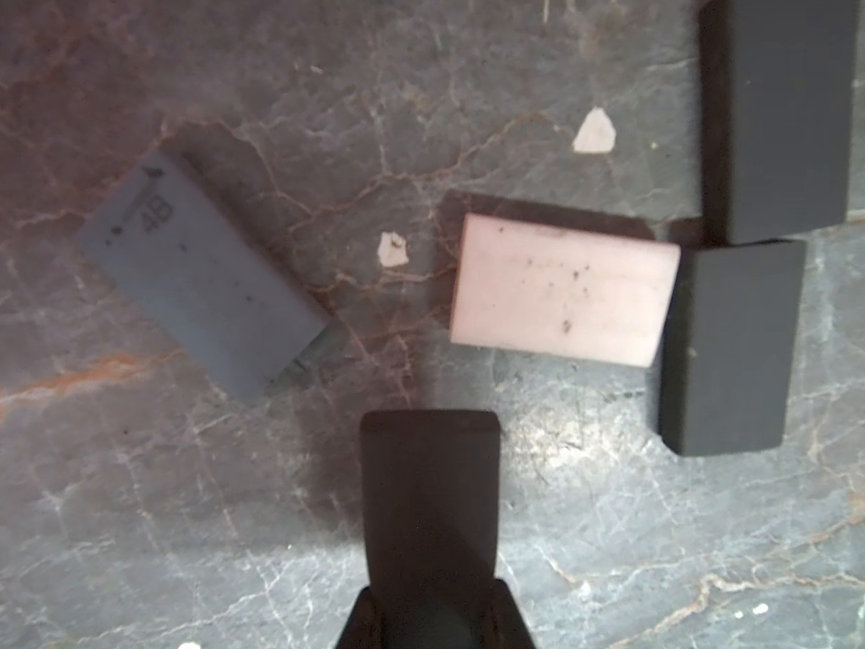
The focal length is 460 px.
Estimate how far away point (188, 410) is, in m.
0.108
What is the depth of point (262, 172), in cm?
9.6
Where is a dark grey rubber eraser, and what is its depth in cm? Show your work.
Pixel: (175, 253)
Edge pixels: (155, 320), (242, 236)
Apparent size = √((242 − 155)² + (320 − 236)²) = 121 px
True size ≈ 2.4 cm
Depth = focal length × true size / apparent size = 460 × 2.4 / 121 = 9.1 cm
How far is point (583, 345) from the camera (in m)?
0.097
